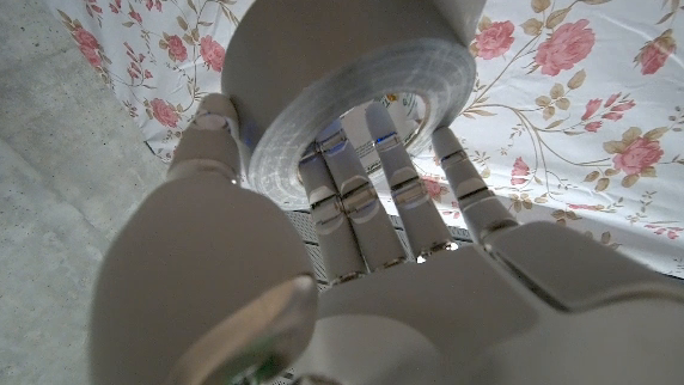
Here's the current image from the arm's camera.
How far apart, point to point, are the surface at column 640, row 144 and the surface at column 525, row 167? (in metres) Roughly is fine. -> The distance is about 0.14 metres.
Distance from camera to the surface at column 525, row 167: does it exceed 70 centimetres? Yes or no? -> No.
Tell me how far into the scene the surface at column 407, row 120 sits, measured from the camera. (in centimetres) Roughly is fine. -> That's 13 centimetres.
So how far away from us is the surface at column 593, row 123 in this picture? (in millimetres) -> Estimated at 400 millimetres.
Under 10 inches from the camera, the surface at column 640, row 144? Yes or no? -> No.
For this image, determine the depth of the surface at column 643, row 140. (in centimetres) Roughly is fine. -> The camera is 39 centimetres from the surface at column 643, row 140.
